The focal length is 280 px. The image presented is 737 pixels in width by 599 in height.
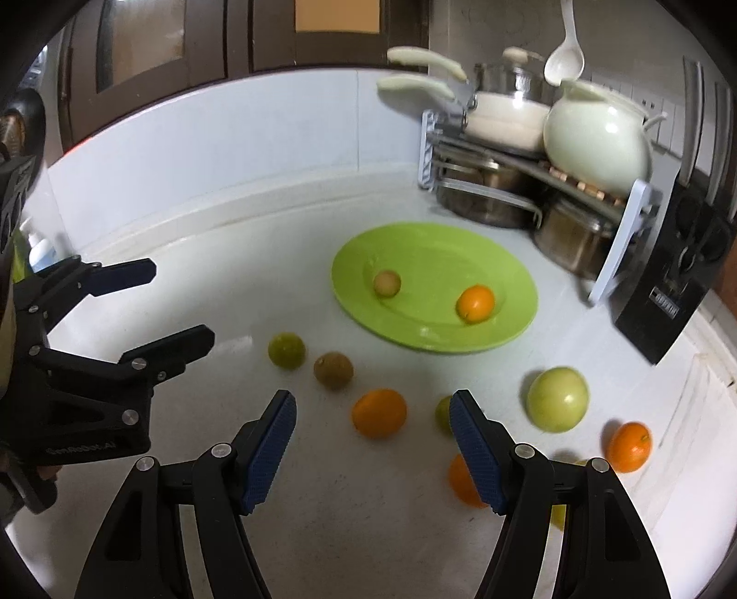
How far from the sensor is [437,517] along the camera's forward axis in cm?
14.0

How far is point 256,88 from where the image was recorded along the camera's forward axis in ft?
1.023

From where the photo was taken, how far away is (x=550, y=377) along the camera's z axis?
0.559 feet

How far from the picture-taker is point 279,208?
0.457m

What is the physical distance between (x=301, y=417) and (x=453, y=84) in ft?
1.723

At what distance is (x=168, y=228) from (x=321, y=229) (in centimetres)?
27.9

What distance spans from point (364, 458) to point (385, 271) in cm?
17.3

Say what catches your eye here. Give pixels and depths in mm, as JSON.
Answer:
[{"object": "pale green apple", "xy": [558, 399], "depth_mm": 158}, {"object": "brown fruit", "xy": [333, 370], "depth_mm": 197}, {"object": "orange", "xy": [379, 413], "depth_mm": 169}, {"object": "green lime", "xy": [287, 350], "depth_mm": 211}]

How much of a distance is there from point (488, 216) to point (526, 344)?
254 mm

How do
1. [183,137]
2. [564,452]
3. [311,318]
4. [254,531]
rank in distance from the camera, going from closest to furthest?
[254,531], [564,452], [311,318], [183,137]

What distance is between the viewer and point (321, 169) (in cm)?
45.7

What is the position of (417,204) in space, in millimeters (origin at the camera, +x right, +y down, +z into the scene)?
(80, -201, 478)

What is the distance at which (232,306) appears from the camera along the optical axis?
0.279 meters

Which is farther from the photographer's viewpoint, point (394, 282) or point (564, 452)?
point (394, 282)

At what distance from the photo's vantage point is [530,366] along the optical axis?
8.78 inches

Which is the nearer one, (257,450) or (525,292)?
(257,450)

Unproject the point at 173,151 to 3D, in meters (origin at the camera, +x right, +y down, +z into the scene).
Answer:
(-0.322, -0.267, 0.317)

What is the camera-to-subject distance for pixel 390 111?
16.60 inches
